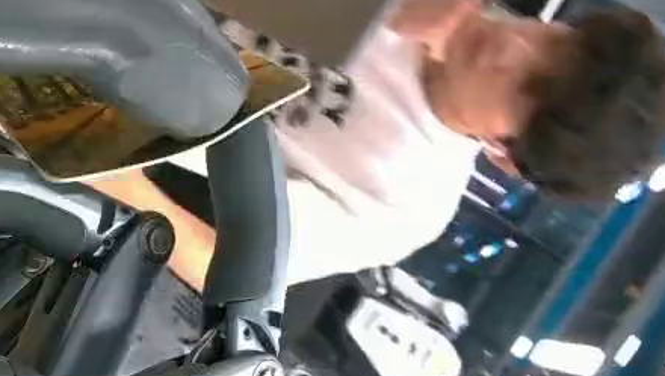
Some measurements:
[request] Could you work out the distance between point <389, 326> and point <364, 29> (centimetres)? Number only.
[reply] 183.0
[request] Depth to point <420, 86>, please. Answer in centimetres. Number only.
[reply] 82.3
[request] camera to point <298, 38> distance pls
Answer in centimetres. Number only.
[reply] 37.4
